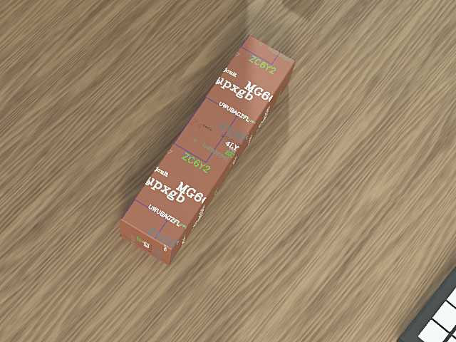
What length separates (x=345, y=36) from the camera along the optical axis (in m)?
0.834

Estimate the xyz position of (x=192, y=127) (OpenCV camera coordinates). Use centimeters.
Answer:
(-2.7, -3.4, 74.1)

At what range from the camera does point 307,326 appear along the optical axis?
72.7 cm

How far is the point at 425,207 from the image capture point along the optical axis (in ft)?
2.549

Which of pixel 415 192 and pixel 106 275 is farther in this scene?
pixel 415 192

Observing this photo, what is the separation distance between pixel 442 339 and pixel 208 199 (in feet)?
0.666

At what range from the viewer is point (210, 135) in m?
0.740

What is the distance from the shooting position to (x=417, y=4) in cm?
85.6

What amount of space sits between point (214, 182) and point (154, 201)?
47mm

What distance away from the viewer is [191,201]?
0.716 metres

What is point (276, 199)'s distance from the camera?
30.15 inches

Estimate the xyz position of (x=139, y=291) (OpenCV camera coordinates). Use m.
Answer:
(-0.066, 0.090, 0.724)

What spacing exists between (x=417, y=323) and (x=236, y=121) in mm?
204

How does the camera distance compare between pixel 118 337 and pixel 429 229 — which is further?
pixel 429 229

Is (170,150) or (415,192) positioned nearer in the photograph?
(170,150)

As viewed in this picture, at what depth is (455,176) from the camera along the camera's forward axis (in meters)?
0.791

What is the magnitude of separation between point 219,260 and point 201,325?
53 mm

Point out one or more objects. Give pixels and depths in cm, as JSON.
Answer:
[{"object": "box", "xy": [206, 150], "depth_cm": 73.4}]
